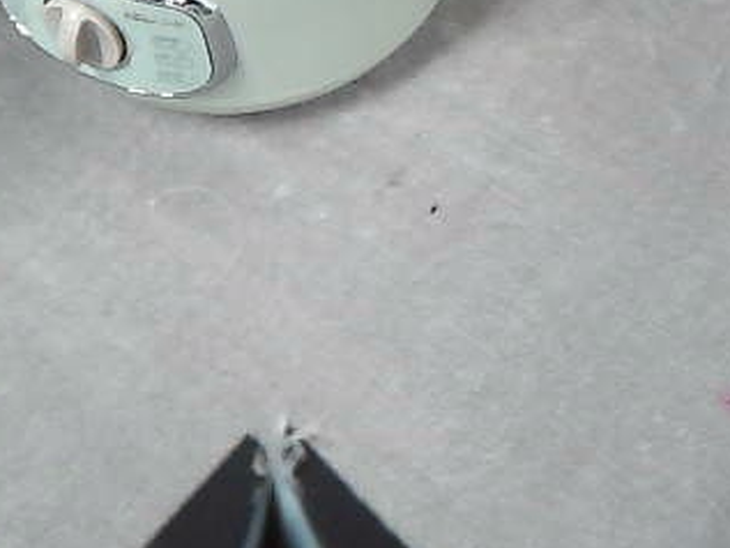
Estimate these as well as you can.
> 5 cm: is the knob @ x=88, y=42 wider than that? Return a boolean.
false
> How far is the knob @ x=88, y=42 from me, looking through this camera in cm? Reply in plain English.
Approximately 45.4 cm.
